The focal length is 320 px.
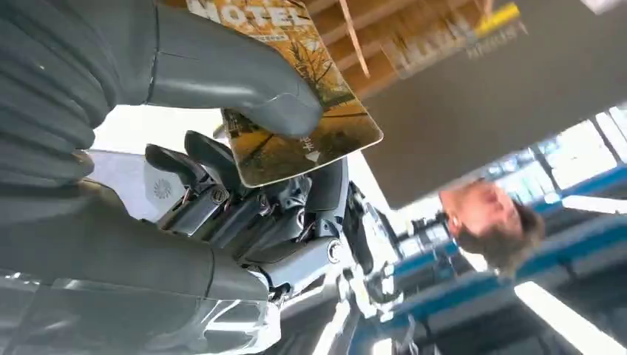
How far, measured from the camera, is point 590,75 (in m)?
0.296

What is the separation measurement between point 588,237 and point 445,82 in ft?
13.254

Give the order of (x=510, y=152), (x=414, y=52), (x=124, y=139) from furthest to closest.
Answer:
(x=124, y=139) → (x=510, y=152) → (x=414, y=52)

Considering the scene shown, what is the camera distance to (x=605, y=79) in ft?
0.955

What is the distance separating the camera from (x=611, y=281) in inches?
116.38

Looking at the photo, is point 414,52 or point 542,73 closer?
point 414,52

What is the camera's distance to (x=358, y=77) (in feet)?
0.872

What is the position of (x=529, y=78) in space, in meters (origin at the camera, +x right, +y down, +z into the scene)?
(0.213, -0.101, 0.315)

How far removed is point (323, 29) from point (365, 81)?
6.2cm

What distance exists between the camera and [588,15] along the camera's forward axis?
312 mm

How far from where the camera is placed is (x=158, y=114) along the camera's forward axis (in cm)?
41.3

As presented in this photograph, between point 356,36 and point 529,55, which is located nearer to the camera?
point 356,36

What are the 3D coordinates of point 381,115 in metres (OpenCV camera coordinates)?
(0.076, -0.072, 0.361)

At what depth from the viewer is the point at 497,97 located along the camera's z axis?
321mm

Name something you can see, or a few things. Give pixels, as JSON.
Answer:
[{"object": "yellow hotel card", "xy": [341, 132]}]

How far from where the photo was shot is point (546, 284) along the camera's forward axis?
3.390 metres

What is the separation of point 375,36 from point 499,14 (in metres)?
0.205

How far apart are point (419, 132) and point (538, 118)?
10.9cm
